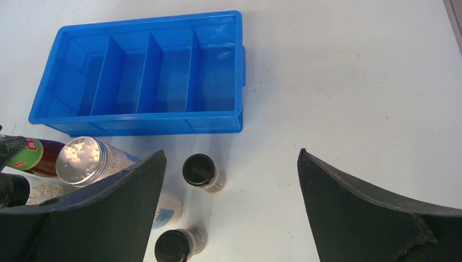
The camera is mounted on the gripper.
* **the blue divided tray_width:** 207 mm.
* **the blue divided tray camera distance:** 413 mm.
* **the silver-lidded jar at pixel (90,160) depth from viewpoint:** 266 mm.
